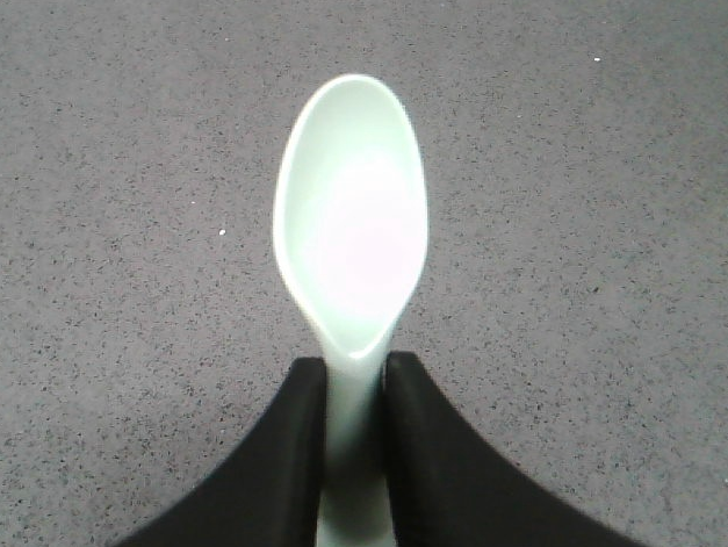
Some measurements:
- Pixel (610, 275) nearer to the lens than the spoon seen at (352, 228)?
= no
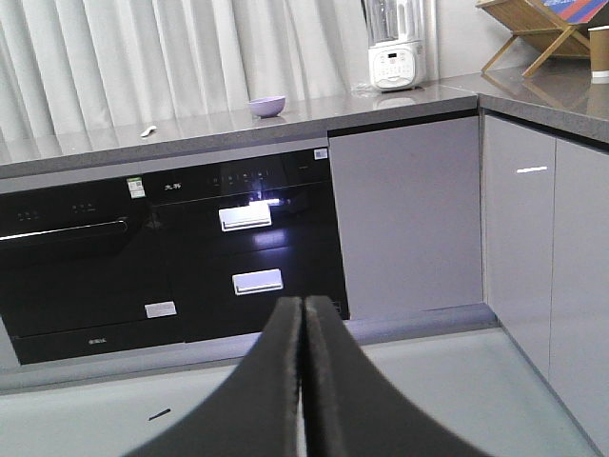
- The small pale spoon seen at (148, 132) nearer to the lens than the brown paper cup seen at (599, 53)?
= no
